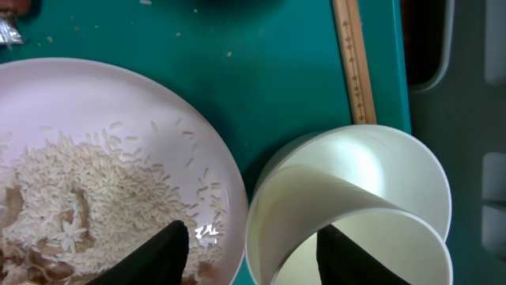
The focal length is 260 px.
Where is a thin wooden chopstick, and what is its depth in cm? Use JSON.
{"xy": [346, 15], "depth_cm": 15.7}
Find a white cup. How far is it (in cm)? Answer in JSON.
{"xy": [306, 200], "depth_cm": 13.0}
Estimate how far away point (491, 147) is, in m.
0.133
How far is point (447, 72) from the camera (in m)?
0.142
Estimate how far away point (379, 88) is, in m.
0.169
